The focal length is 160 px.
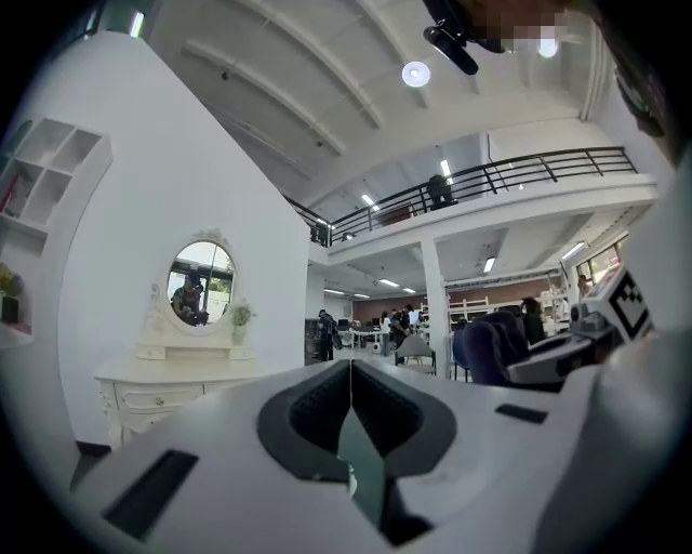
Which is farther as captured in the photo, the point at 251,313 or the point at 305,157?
the point at 305,157

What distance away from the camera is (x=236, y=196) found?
112.5 centimetres

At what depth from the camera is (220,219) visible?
1.000m

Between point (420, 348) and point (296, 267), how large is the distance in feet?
6.145

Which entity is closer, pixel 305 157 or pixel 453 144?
pixel 453 144

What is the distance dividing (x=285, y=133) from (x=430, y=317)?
6.208 meters

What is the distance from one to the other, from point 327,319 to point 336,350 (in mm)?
1237

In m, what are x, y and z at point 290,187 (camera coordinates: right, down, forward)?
(-2.192, -3.448, 5.579)

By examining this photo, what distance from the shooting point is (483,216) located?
2.021m

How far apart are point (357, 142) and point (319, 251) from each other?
150.80 inches

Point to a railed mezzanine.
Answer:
(508,173)

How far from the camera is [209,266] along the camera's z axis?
941mm

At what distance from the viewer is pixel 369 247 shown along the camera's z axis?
3600 millimetres

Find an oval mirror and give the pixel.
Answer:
[201, 284]

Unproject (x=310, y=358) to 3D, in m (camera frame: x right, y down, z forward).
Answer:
(-1.057, 2.345, 4.340)

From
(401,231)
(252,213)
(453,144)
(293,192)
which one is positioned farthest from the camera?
(293,192)

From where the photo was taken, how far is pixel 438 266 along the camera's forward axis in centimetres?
253.2

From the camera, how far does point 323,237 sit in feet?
14.999

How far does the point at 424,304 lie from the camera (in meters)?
5.948
